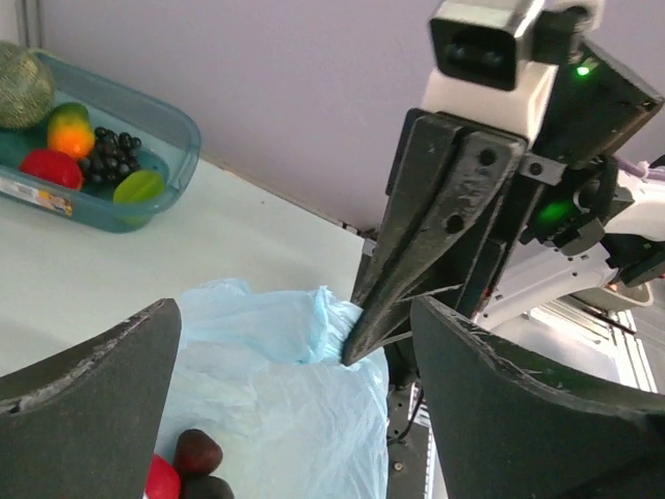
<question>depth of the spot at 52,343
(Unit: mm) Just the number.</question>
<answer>486</answer>
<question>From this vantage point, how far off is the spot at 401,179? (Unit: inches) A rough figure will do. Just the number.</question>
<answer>9</answer>
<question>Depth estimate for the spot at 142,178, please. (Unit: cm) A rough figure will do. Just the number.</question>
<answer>63</answer>
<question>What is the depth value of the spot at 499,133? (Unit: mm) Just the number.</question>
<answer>216</answer>
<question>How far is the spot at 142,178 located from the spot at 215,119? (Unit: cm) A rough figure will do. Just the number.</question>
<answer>22</answer>
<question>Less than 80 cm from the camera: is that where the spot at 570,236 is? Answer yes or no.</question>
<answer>Yes.</answer>
